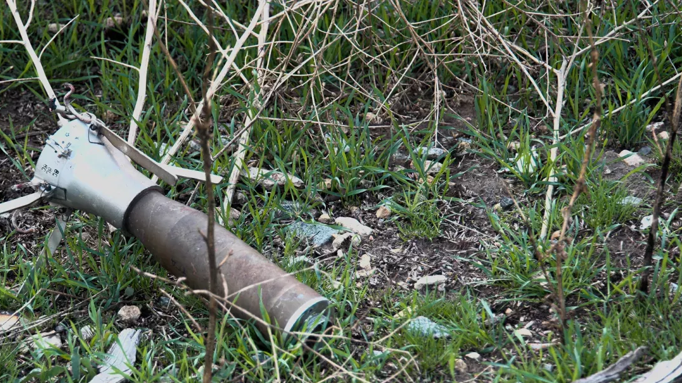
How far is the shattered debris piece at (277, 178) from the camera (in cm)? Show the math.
Opposite edges: (242, 175), (304, 183)
True size ≈ 23.0 cm
Size in pixels = sqrt((304 - 242)^2 + (183 - 175)^2) = 63 px
Focal length ≈ 830 px
Distance from the camera = focal length * true size / size in pixels = 830 * 23.0 / 63 = 303.0 cm
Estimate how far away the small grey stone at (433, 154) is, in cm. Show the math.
Opposite edges: (415, 150), (447, 151)
True size ≈ 12.0 cm
Size in pixels = sqrt((447 - 415)^2 + (151 - 150)^2) = 32 px
Distance from the camera = focal length * true size / size in pixels = 830 * 12.0 / 32 = 311.2 cm
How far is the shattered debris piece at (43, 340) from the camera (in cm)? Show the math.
Opposite edges: (24, 341), (61, 339)
True size ≈ 11.2 cm
Size in pixels = sqrt((61 - 24)^2 + (341 - 339)^2) = 37 px
Distance from the camera = focal length * true size / size in pixels = 830 * 11.2 / 37 = 251.2 cm
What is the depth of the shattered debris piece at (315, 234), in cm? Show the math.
Opposite edges: (286, 227), (338, 231)
True size ≈ 18.0 cm
Size in pixels = sqrt((338 - 286)^2 + (231 - 227)^2) = 52 px
Distance from the camera = focal length * true size / size in pixels = 830 * 18.0 / 52 = 287.3 cm
